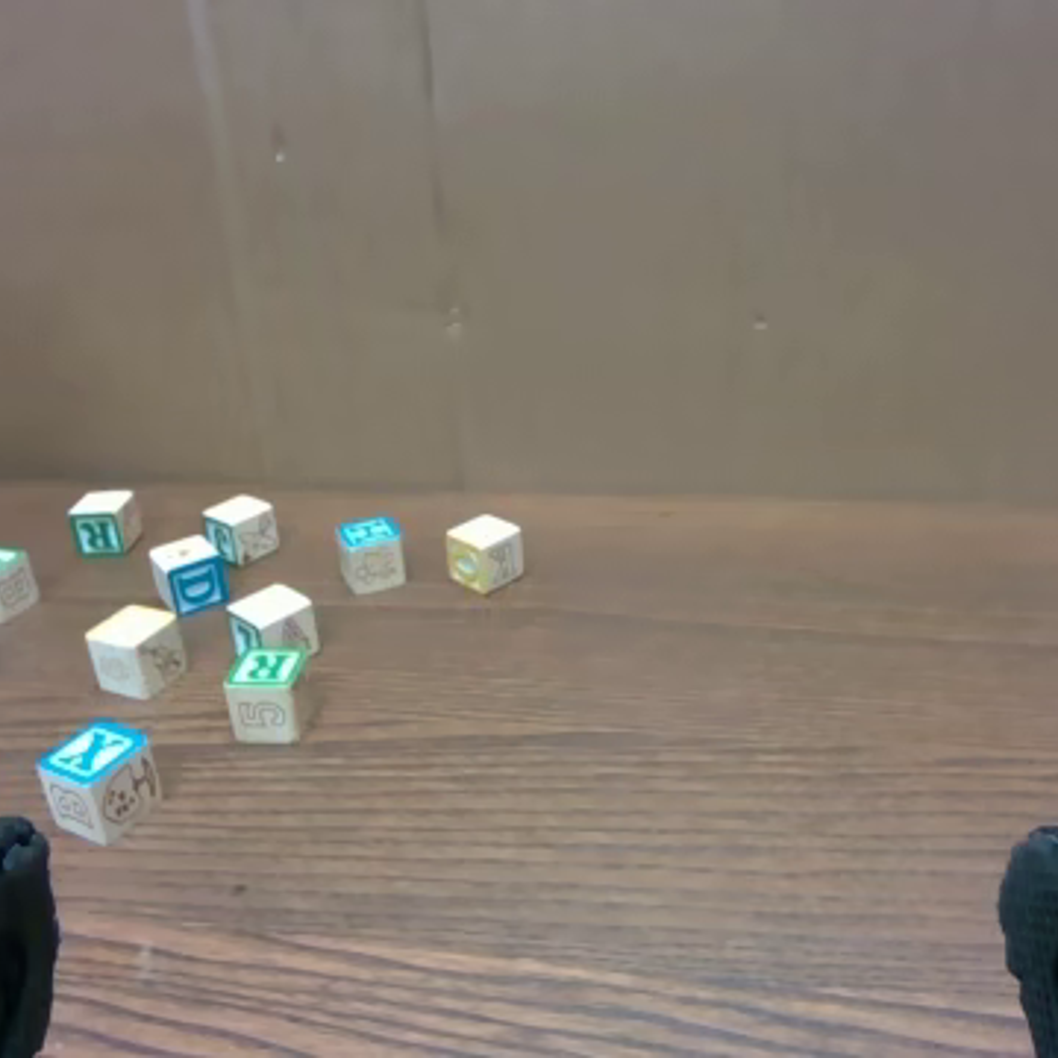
**Question:** Before I pick it up, is the cream picture cube at (136,648) wider than 0.02 metres? True or false?
**Answer:** True.

**Question:** Is the width of the picture-face cube at (268,706) above 0.02 metres? True or false?
**Answer:** True.

